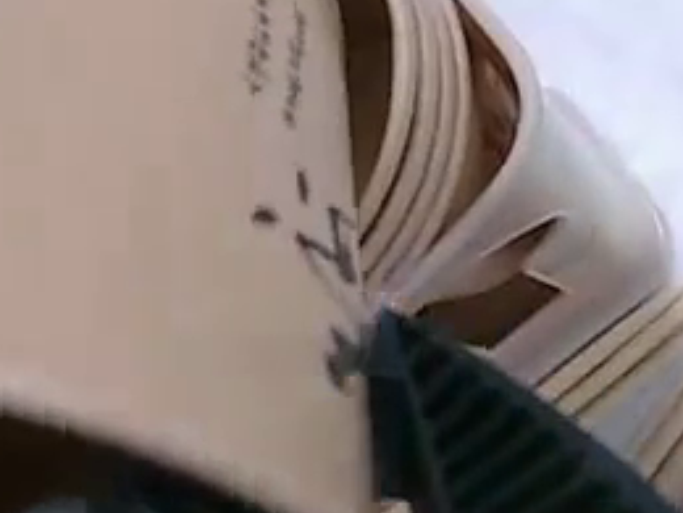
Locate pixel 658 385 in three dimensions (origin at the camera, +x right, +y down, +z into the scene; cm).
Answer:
(8.2, 3.3, 30.8)

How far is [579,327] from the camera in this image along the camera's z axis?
29.8 cm

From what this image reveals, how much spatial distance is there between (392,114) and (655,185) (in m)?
0.179

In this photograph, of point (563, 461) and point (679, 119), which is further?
point (679, 119)

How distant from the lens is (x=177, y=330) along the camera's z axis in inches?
3.87

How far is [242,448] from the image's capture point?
97 millimetres

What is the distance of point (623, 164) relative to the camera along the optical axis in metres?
0.319

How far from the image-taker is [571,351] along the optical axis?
31.4 cm

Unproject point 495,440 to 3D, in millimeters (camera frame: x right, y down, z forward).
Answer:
(14, 17, 111)

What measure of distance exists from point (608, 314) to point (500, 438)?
20.0 cm

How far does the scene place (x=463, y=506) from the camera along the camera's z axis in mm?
104

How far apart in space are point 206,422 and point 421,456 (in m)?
0.025

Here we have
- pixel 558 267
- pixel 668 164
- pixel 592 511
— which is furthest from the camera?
pixel 668 164

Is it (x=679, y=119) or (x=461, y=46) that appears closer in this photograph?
(x=461, y=46)

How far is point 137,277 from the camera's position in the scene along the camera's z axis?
9.9 centimetres

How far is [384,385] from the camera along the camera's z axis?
122 mm

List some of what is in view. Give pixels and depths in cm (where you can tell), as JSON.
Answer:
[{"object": "paper cup", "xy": [6, 177]}, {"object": "beige basket", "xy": [605, 243], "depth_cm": 25.1}]

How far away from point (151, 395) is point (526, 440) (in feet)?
0.120
